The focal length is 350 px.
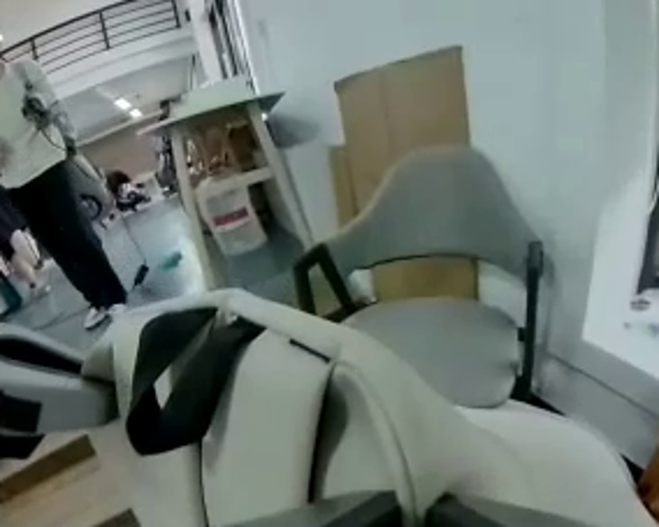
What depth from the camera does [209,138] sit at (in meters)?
2.32

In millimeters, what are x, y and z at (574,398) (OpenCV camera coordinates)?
(579, 313, 664)

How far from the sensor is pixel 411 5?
31.75 inches

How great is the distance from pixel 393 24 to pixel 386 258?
65.8 centimetres

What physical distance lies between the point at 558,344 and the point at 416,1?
0.91 metres

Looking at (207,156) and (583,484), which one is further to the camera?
(207,156)

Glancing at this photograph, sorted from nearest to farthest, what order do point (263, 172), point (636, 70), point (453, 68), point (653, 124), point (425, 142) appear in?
point (636, 70), point (653, 124), point (453, 68), point (425, 142), point (263, 172)

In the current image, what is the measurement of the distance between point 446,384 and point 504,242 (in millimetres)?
334

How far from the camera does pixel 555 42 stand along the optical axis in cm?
48.2

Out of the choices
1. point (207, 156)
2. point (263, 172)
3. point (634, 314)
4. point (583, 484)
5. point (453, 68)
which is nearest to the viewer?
point (583, 484)

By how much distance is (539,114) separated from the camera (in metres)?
0.58

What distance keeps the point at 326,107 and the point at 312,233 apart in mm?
562

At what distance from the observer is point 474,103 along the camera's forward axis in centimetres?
73.4

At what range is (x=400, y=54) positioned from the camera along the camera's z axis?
3.023 ft

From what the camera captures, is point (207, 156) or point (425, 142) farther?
point (207, 156)

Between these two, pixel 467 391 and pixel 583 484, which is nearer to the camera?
pixel 583 484

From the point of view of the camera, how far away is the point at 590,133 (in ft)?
1.55

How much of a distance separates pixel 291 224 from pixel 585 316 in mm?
1792

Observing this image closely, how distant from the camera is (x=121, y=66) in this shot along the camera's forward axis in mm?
5512

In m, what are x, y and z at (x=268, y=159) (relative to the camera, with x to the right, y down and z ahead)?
(-0.265, -0.442, 1.516)

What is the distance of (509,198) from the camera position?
2.300 ft

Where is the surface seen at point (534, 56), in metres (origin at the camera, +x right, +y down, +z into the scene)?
(0.356, -0.402, 0.548)

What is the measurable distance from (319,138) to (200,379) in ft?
5.52
